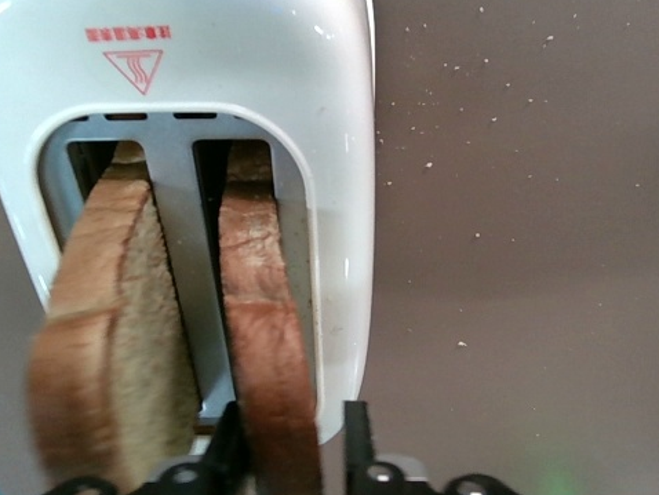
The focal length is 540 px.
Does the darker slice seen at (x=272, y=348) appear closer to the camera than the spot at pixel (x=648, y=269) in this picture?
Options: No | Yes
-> Yes
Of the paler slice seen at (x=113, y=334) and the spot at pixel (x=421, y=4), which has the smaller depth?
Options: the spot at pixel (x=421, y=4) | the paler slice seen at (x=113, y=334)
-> the paler slice seen at (x=113, y=334)
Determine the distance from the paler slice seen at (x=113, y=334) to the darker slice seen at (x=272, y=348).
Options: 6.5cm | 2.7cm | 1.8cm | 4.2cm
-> 4.2cm
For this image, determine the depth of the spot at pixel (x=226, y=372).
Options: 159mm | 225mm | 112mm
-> 225mm
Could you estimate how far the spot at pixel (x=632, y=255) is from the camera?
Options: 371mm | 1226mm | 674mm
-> 371mm
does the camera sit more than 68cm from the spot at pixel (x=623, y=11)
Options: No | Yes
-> No
